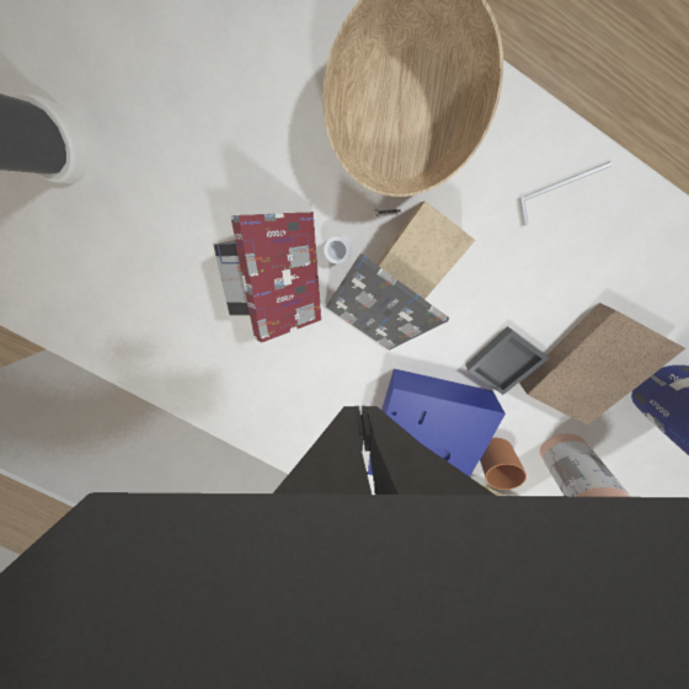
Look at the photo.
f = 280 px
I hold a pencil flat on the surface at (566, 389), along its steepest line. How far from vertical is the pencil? 90°
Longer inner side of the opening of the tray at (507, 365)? 65 mm
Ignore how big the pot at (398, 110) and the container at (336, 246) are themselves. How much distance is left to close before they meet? 61 mm
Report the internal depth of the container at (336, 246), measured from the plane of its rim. 21 mm
